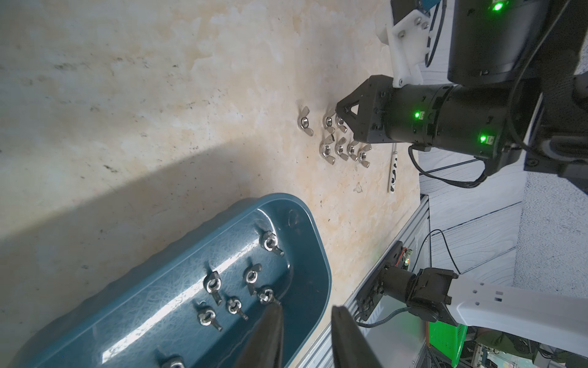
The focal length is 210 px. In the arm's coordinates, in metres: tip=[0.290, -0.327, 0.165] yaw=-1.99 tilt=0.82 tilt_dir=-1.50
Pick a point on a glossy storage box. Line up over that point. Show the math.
Glossy storage box: pixel (135, 325)
Spot straight below the gripper: (197, 235)
Gap right in the picture ≈ -0.052 m
Gap up in the picture ≈ -0.061 m
Picture right, in the arm's axes = (cos(yaw), sin(yaw)) = (cos(-1.99), sin(-1.99)) = (-0.407, -0.913)
Picture up, in the arm's axes = (-sin(yaw), cos(yaw)) = (0.913, -0.407)
Move = gap right × picture right + gap up × picture up = -0.052 × (-0.407, -0.913) + (-0.061) × (0.913, -0.407) = (-0.035, 0.072) m
Goal = tip + move = (0.290, -0.327) + (-0.035, 0.072) = (0.255, -0.255) m
Length of the move = √((-0.035)² + 0.072²) = 0.080 m
Lined up before the move (within 0.02 m)? 0.080 ≥ 0.02, so no
